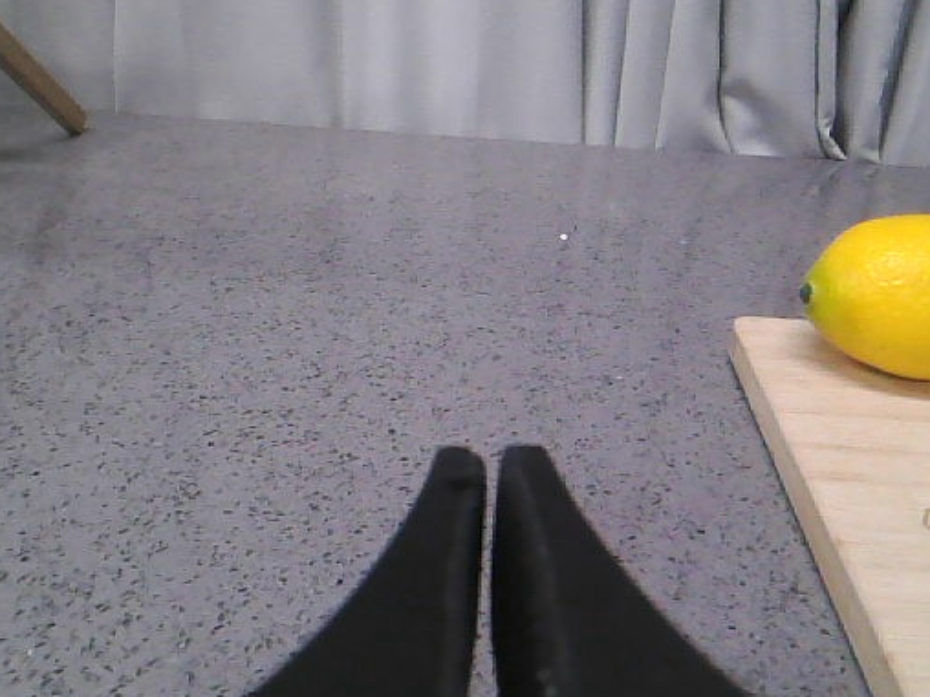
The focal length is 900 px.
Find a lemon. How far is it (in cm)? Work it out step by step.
Pixel: (921, 295)
Endpoints: (919, 214), (919, 377)
Size in the image = 377 − 214 = 163 px
Actual size ≈ 6.4 cm
Distance = focal length × actual size ÷ size in the image = 900 × 6.4 ÷ 163 = 35.3 cm
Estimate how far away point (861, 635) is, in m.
0.253
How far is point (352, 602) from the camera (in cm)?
7.8
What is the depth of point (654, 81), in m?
0.699
